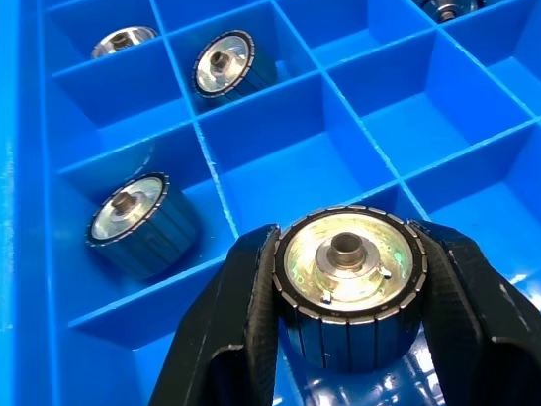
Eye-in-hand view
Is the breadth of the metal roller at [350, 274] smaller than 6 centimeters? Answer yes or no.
Yes.
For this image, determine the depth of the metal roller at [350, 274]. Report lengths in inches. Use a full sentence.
From where the picture was taken, the metal roller at [350, 274] is about 3.6 inches away.
